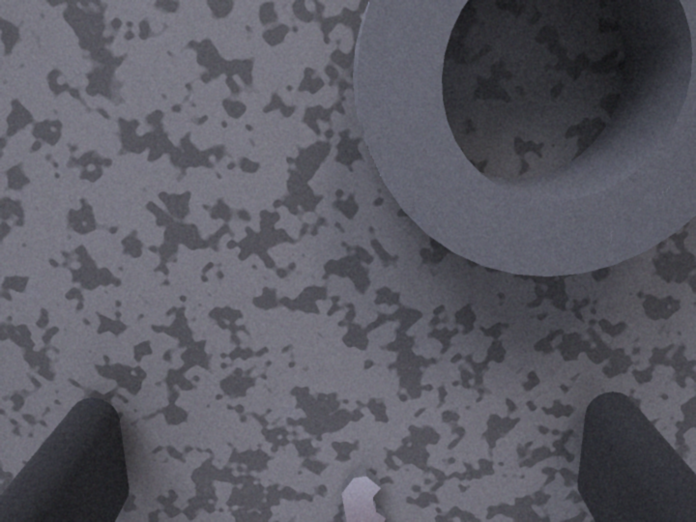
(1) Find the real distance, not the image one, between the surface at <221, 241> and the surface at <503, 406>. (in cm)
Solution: Roughly 5.9 cm in a straight line.
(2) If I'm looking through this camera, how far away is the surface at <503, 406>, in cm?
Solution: Its depth is about 11.3 cm.
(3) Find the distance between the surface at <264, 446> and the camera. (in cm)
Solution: 11.5 cm.
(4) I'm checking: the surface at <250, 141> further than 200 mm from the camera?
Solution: no
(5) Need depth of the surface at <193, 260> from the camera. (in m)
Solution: About 0.104 m from the camera.
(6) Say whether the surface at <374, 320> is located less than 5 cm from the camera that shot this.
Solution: no
